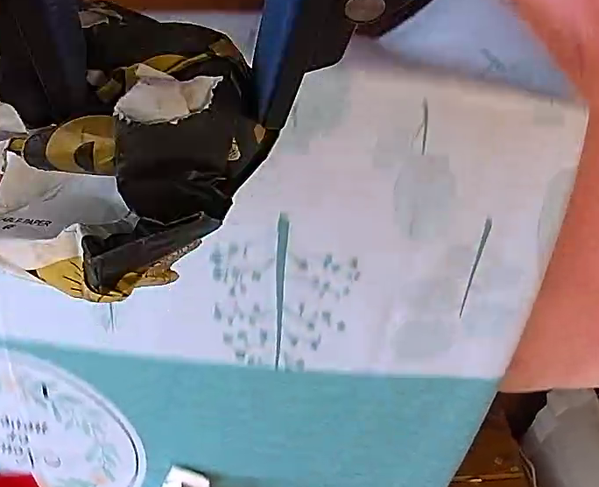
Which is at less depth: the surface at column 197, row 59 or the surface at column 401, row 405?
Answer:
the surface at column 197, row 59
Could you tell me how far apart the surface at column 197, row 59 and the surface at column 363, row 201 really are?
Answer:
18.4 cm
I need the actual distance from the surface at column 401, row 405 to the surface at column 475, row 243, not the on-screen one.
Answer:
13.3 cm
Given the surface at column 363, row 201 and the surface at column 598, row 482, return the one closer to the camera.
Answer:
the surface at column 363, row 201
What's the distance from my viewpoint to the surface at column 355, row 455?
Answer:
39.8 cm
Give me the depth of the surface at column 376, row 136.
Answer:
27.2 cm
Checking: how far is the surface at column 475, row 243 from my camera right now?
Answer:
30.8 cm
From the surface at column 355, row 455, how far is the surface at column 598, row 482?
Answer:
99.8 cm
